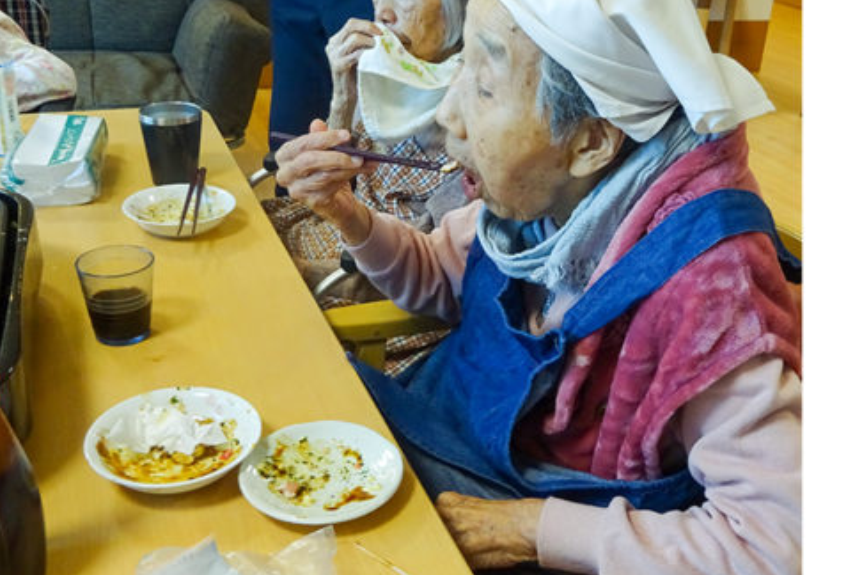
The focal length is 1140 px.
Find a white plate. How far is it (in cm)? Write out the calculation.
Position in the image: (195, 407)
Endpoints: (82, 449), (258, 416)
Span in the image = √((258 - 82)² + (449 - 416)²) = 179 px
True span ≈ 14.8 cm
Distance = focal length · true span / span in the image = 1140 · 14.8 / 179 = 94.3 cm
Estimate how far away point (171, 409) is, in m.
0.939
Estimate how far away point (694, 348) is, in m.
0.916
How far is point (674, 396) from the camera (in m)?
0.927
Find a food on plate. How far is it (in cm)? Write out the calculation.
Position in the image: (167, 444)
Endpoints: (98, 449), (236, 441)
Span in the image = √((236 - 98)² + (449 - 441)²) = 138 px
True span ≈ 11.0 cm
Distance = focal length · true span / span in the image = 1140 · 11.0 / 138 = 90.9 cm
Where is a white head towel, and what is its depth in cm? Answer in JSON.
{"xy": [626, 34], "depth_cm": 95.7}
